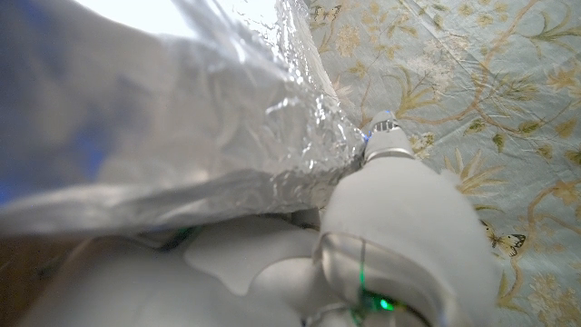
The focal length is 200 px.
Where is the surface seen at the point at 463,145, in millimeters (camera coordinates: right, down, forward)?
(375, -51, 450)

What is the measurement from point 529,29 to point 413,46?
0.750ft

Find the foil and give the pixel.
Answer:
[182, 128]

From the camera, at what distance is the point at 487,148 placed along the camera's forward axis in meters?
0.44

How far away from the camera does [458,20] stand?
19.29 inches

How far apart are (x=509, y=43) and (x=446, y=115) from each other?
19.5 cm

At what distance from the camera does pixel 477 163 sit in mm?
439

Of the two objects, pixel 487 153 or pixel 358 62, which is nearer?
pixel 487 153

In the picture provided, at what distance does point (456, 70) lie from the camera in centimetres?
47.2

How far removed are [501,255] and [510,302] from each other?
7.7cm

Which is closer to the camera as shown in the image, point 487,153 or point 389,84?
point 487,153

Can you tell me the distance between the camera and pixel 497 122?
0.44m

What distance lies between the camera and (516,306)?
1.247ft

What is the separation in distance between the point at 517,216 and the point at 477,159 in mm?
124

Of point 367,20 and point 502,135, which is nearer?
point 502,135

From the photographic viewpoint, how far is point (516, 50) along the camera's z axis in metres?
0.45

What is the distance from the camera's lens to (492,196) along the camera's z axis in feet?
1.39

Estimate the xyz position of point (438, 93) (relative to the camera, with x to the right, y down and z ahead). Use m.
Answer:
(0.338, -0.168, 0.477)
